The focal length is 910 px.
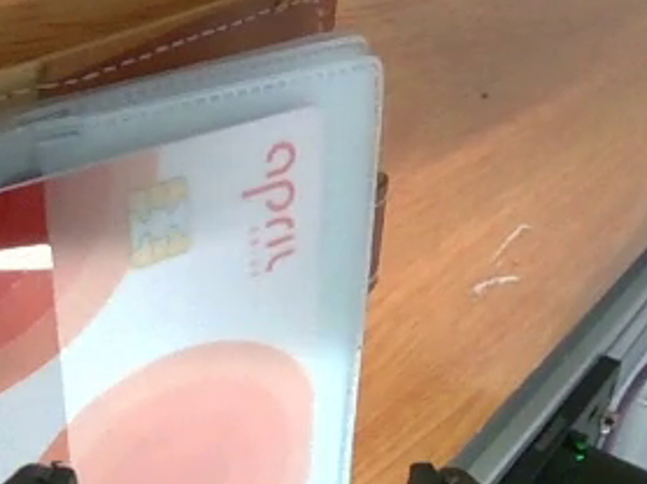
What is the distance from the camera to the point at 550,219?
13.33 inches

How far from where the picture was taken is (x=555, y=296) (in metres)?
0.386

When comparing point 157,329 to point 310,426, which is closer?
point 157,329

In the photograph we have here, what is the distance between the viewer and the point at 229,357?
131 millimetres

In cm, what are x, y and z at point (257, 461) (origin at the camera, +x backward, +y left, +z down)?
(-14.4, 1.1, 3.4)

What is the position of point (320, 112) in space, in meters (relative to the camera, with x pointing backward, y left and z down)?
(-0.126, 0.001, -0.018)

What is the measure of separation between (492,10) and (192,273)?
138mm

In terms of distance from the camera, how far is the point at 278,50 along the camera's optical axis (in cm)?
12.2

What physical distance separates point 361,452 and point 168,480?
128mm

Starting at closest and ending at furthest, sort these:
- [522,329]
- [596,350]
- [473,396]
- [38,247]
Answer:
[38,247], [473,396], [522,329], [596,350]

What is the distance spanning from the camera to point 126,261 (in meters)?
0.113

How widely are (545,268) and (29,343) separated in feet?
0.912

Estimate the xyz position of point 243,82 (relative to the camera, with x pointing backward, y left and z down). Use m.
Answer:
(-0.116, 0.010, -0.021)

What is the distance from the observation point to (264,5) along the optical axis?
133mm

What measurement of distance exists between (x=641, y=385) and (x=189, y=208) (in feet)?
2.148

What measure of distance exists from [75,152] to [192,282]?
2.6cm

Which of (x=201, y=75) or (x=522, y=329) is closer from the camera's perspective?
(x=201, y=75)

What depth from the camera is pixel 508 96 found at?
0.259 meters

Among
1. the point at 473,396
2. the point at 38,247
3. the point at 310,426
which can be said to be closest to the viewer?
the point at 38,247

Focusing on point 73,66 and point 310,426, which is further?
point 310,426

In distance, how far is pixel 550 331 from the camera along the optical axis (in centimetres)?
39.9

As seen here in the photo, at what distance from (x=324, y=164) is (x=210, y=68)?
0.024 meters

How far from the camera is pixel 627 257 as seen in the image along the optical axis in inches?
19.49
